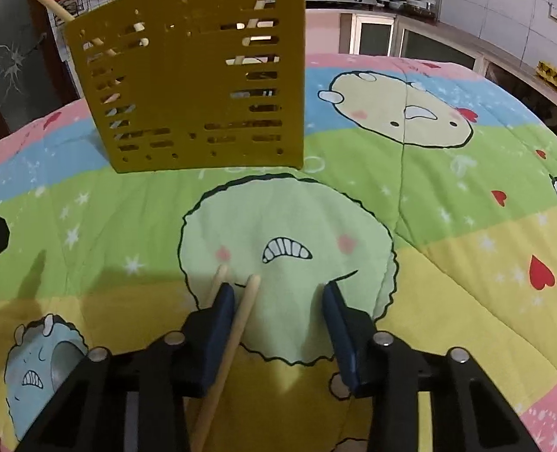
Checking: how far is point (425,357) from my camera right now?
71 mm

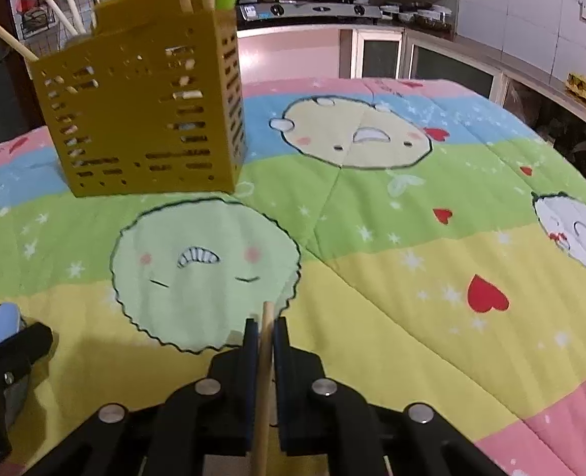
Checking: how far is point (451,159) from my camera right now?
245 mm

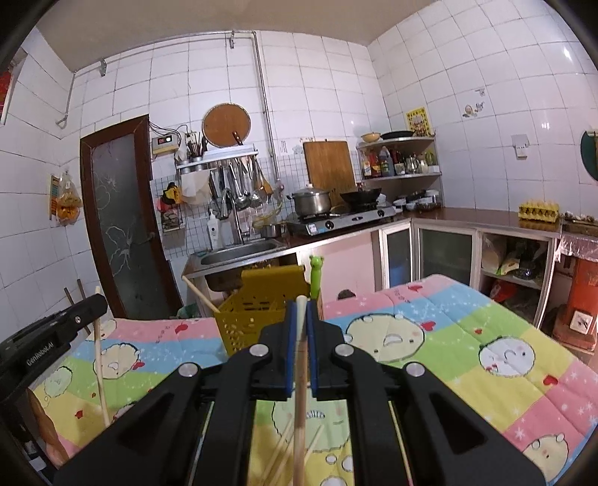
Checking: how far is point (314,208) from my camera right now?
1439 mm

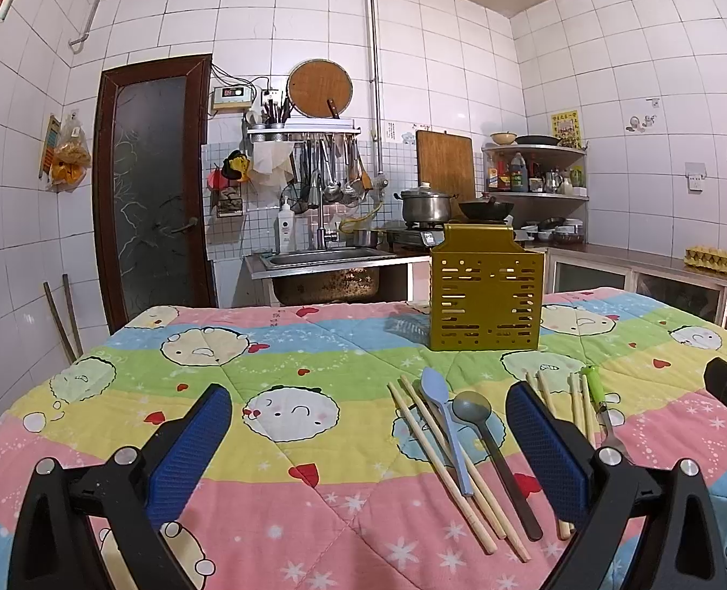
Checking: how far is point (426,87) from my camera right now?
1812 mm

